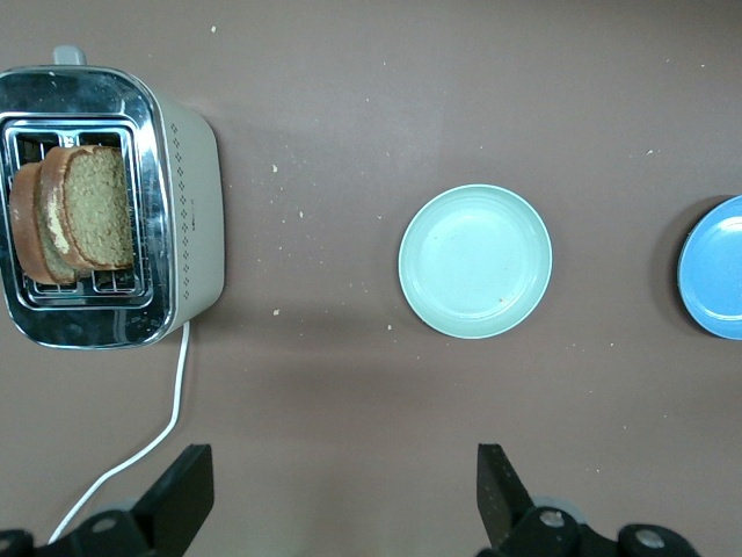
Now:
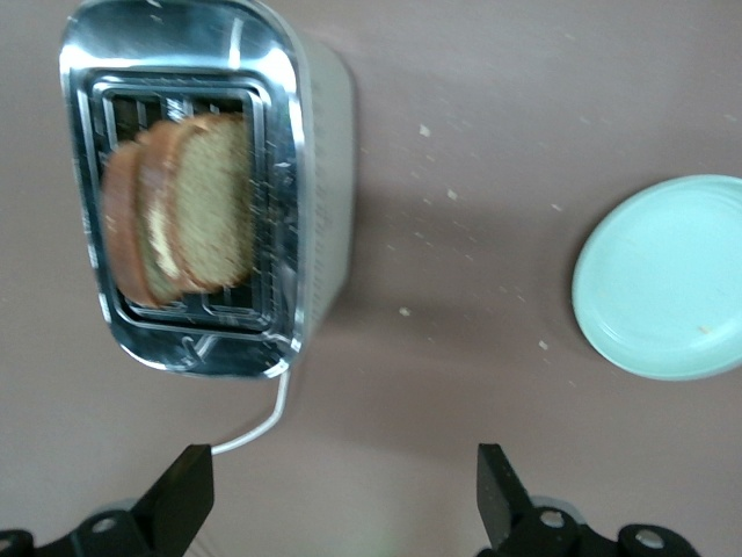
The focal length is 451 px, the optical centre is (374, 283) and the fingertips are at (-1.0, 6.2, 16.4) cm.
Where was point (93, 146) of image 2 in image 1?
[3, 171]
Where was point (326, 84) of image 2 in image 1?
[183, 128]
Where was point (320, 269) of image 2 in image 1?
[189, 259]
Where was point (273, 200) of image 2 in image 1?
[144, 201]
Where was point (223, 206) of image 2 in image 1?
[106, 209]
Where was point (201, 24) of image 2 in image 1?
[87, 87]
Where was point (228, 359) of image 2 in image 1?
[115, 329]
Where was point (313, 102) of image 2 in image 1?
[173, 137]
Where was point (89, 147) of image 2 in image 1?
[0, 172]
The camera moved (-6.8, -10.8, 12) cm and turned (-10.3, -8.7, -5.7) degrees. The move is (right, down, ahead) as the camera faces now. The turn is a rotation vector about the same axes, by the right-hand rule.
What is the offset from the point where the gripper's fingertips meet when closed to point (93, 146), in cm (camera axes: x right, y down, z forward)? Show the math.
In image 1: (3, 171)
Lens distortion: small
Without the rotation = (3, 171) rotated by (10.3, 8.7, 5.7) degrees = (102, 64)
Parallax in y = 64 - 146 = -82 px
Pixels from centre = 64 - 283 = -219 px
Depth = (focal length * move down - pixels from centre * move ahead) / parallax = (451 * (-10.8) - (-219) * 12) / (-82) = (-4870.8 - (-2628)) / (-82) = -2242.8 / (-82) = 27.4 cm
Right of the camera ~ -17.4 cm
Down from the camera ~ -8.4 cm
Offset = (right, down, depth) - fingertips = (-17.4, -8.4, 27.4) - (-1.0, 6.2, 16.4) = (-16.4, -14.6, 11.0) cm
Between the fingers? no
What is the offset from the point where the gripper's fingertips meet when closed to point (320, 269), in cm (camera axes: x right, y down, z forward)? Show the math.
In image 1: (189, 259)
Lens distortion: small
Without the rotation = (189, 259) rotated by (10.3, 8.7, 5.7) degrees = (268, 164)
Parallax in y = 164 - 269 = -105 px
Pixels from centre = 164 - 283 = -119 px
Depth = (focal length * move down - pixels from centre * move ahead) / parallax = (451 * (-10.8) - (-119) * 12) / (-105) = (-4870.8 - (-1428)) / (-105) = -3442.8 / (-105) = 32.8 cm
Right of the camera = (x - centre x) * depth / focal length = (320 - 374) * 32.8 / 451 = -3.9 cm
Down from the camera = (y - centre y) * depth / focal length = (269 - 283) * 32.8 / 451 = -1.0 cm
Offset = (right, down, depth) - fingertips = (-3.9, -1.0, 32.8) - (-1.0, 6.2, 16.4) = (-2.9, -7.2, 16.4) cm
Between the fingers? no
